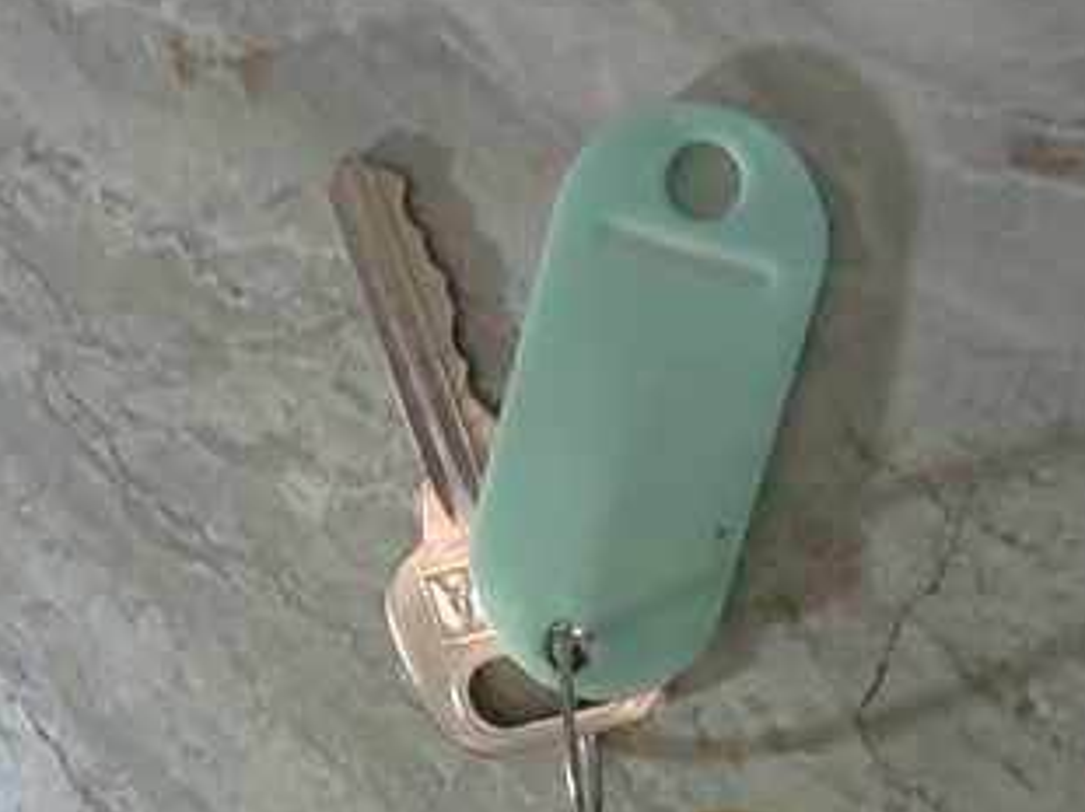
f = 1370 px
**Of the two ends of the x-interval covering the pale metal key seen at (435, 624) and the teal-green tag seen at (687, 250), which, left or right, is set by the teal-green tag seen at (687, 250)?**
right

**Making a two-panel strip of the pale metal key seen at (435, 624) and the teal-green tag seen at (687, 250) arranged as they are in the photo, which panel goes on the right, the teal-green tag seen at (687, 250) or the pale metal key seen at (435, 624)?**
the teal-green tag

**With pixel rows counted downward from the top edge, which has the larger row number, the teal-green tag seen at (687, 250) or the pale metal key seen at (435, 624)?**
the pale metal key

